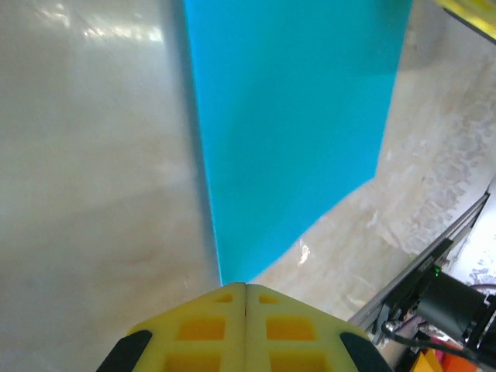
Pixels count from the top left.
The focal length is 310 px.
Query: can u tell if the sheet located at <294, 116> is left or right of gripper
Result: For the sheet located at <294, 116>, it's right.
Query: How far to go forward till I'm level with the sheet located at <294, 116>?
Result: It's 0.022 m.
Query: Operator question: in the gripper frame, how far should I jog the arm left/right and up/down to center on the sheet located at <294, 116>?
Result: It's 0.015 m to the right and 0.051 m up in the gripper's frame.
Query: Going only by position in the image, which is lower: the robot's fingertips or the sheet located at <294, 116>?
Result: In the image, the robot's fingertips appear lower than the sheet located at <294, 116>.
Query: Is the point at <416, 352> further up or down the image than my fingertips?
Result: In the image, the point at <416, 352> appears further down.
